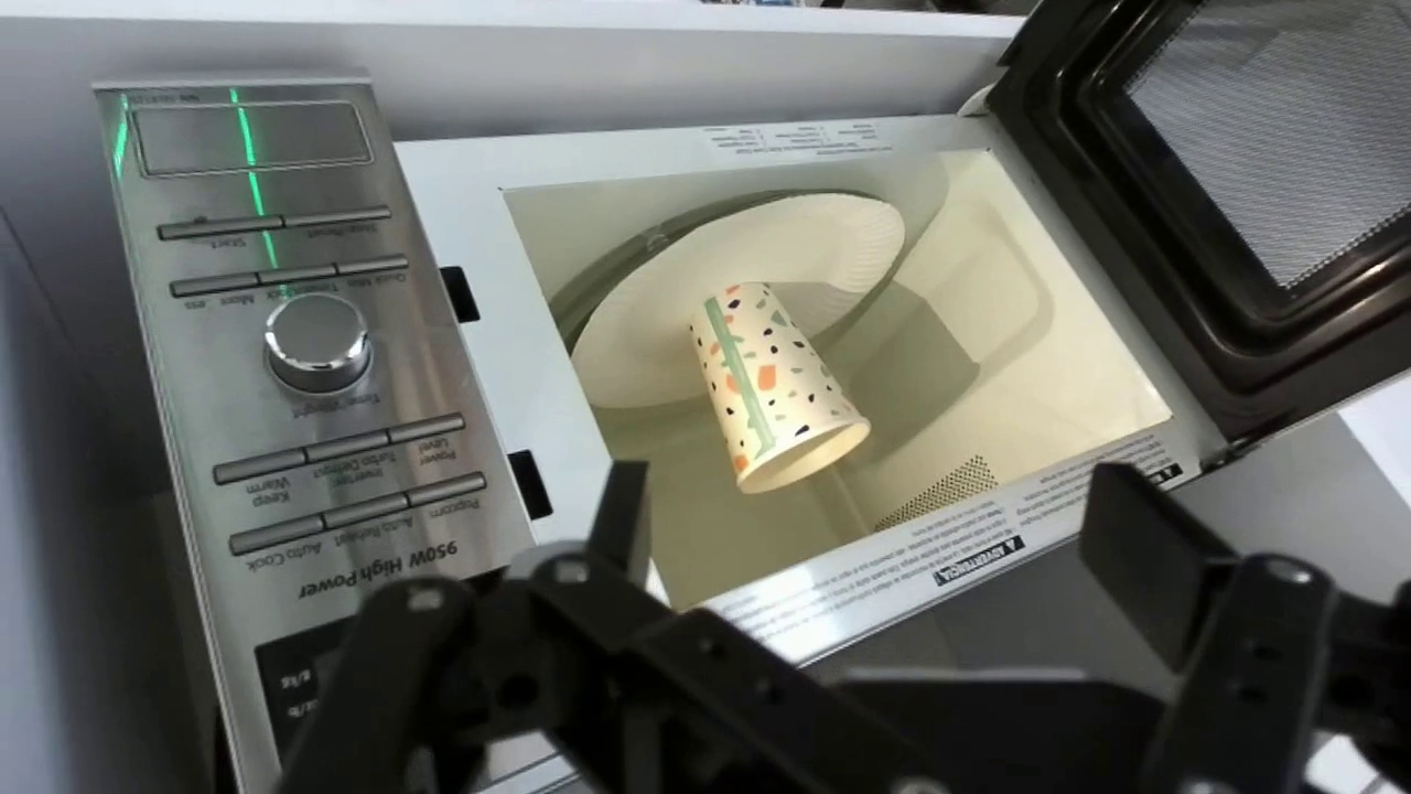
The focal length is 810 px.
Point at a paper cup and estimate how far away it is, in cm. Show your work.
Position in the image: (773, 375)
Endpoints: (722, 291), (812, 472)
Size in the image = √((812 - 722)² + (472 - 291)²) = 202 px
True size ≈ 12.5 cm
Depth = focal length × true size / size in the image = 810 × 12.5 / 202 = 50.1 cm
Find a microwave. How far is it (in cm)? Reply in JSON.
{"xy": [313, 342], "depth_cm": 24.0}
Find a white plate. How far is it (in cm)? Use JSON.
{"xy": [641, 319], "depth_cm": 48.4}
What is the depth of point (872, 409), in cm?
66.3
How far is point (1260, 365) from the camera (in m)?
0.407
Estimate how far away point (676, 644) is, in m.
0.093
